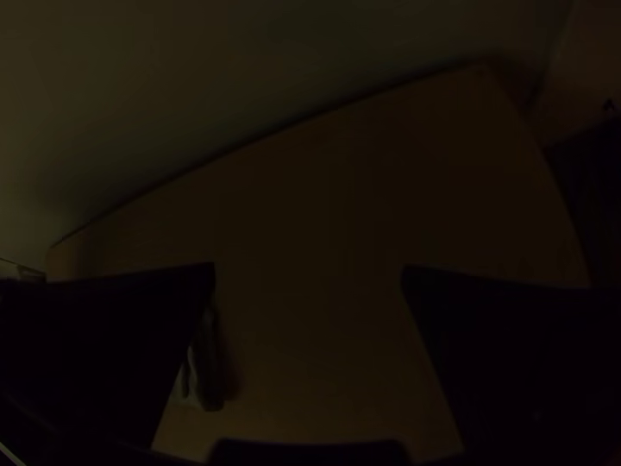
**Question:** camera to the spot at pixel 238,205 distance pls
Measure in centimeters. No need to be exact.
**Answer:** 44 cm

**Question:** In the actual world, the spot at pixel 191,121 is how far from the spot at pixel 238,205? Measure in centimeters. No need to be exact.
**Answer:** 15 cm

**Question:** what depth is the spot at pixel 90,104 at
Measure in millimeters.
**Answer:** 303 mm

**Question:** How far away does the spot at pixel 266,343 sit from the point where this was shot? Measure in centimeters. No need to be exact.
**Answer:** 39 cm

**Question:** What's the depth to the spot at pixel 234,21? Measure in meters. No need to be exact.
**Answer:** 0.27 m

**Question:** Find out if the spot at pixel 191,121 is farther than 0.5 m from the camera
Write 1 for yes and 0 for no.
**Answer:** 0

